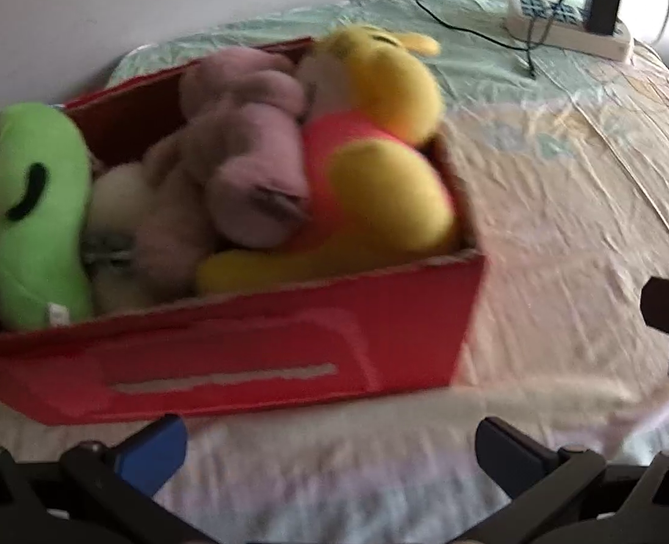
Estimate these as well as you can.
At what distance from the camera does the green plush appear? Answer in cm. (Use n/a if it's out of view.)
17.1cm

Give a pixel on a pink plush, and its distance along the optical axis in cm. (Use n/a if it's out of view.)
(248, 148), 19.0cm

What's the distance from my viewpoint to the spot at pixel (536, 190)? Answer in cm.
34.9cm

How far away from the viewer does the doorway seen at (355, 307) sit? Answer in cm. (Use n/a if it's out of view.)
n/a

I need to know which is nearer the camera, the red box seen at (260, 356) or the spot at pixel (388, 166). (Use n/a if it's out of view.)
the spot at pixel (388, 166)

